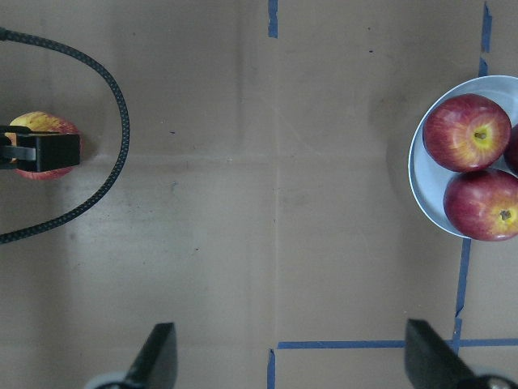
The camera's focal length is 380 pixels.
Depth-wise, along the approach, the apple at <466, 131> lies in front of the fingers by 0.215 metres.
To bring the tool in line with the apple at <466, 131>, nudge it right.
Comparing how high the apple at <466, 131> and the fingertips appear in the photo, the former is higher.
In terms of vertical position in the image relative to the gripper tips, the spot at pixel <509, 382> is further down.
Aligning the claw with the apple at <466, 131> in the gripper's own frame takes 0.185 metres to the right and 0.098 metres up.
